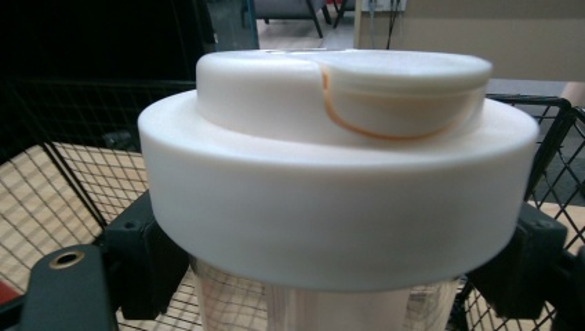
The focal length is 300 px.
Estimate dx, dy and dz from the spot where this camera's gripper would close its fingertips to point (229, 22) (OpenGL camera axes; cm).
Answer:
(-30.3, 68.2, -130.4)

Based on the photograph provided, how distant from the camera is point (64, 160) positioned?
0.797ft

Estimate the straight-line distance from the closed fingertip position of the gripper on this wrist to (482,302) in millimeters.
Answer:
198

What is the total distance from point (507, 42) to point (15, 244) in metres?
1.515

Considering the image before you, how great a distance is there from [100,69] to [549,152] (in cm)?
127.0

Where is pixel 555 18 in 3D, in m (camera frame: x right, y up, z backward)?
(0.952, 0.530, -1.080)

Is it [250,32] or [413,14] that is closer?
[413,14]

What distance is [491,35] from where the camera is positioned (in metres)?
1.158

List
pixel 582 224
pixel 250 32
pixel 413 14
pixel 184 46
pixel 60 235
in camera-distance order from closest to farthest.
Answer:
pixel 582 224 → pixel 60 235 → pixel 184 46 → pixel 413 14 → pixel 250 32

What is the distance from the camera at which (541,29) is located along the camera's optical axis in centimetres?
110.8

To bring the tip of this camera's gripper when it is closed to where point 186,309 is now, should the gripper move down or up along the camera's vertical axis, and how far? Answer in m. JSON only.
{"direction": "down", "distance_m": 0.105}

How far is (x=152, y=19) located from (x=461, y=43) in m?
1.176

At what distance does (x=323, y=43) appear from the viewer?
2.734 meters

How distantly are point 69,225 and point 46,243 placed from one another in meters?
0.024

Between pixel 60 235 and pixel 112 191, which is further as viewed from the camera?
pixel 112 191

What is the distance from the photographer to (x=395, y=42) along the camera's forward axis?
4.137 ft

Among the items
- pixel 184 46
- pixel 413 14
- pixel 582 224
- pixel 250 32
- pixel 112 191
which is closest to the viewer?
pixel 582 224

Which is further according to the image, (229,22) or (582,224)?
(229,22)

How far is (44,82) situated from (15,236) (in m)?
0.206

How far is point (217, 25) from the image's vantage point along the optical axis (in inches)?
51.92

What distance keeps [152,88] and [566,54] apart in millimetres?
1533

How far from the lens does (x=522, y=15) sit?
109.7cm

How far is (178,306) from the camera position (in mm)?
233

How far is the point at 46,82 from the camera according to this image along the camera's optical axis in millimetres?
194

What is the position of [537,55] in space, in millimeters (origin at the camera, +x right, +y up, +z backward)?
(960, 428, -1164)

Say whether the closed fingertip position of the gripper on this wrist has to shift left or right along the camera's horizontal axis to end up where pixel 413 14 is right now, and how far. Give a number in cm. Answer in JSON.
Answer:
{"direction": "right", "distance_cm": 47.1}

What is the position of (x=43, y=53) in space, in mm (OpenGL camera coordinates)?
(-853, 385, -1023)
